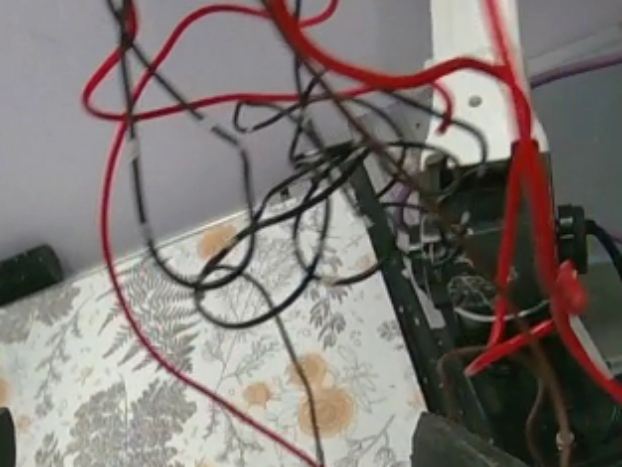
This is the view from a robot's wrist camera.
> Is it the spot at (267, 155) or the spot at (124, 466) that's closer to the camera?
the spot at (124, 466)
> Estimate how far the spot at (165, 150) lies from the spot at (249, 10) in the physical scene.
around 5.7 inches
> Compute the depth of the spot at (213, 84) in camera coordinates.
around 26.5 inches
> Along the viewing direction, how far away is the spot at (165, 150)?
around 27.7 inches
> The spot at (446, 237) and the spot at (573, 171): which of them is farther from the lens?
the spot at (573, 171)
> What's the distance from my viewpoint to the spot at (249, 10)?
around 25.0 inches
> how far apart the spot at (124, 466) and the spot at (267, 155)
around 12.6 inches
